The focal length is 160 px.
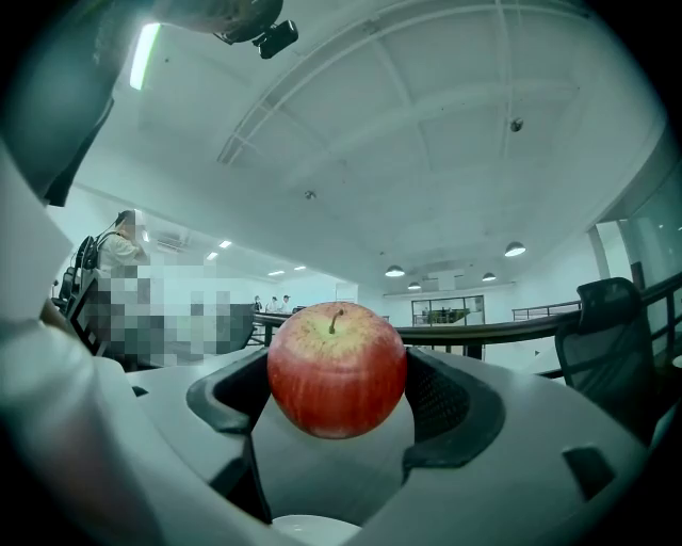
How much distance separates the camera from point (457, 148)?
1985 millimetres

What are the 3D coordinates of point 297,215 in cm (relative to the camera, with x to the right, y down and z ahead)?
(-96.5, -123.3, 348.7)

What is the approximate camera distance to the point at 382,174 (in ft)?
9.143

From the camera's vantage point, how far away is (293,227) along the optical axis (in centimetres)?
344.8

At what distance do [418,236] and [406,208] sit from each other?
4.181ft

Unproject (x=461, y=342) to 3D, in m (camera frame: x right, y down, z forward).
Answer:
(0.477, 0.285, 0.511)

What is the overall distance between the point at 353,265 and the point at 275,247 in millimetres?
2575

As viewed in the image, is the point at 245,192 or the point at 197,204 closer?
the point at 197,204

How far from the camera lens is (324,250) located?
13.680 ft

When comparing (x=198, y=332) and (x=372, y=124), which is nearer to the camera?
(x=198, y=332)

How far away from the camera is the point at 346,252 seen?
15.650 feet

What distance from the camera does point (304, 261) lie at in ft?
12.410

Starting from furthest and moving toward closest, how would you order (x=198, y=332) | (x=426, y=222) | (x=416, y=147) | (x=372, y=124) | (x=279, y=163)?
1. (x=426, y=222)
2. (x=279, y=163)
3. (x=416, y=147)
4. (x=372, y=124)
5. (x=198, y=332)

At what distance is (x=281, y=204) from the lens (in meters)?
3.164

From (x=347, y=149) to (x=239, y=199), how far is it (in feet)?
6.989

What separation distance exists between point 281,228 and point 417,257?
480.0cm

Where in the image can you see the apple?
(337, 367)

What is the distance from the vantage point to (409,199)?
10.989 feet
